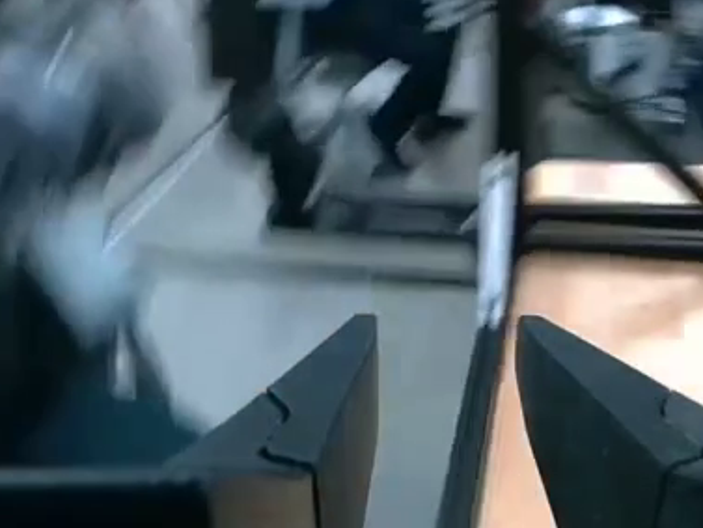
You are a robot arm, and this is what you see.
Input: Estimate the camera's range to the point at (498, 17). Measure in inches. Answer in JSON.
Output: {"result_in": 18.7}
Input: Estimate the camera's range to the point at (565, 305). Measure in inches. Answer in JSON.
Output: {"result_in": 21.4}
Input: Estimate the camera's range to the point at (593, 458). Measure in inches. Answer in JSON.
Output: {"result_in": 2.9}
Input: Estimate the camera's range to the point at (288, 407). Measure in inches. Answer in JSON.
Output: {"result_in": 2.8}
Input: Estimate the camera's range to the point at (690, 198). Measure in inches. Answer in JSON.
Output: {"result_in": 21.5}
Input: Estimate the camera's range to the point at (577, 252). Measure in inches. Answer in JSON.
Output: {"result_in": 23.4}
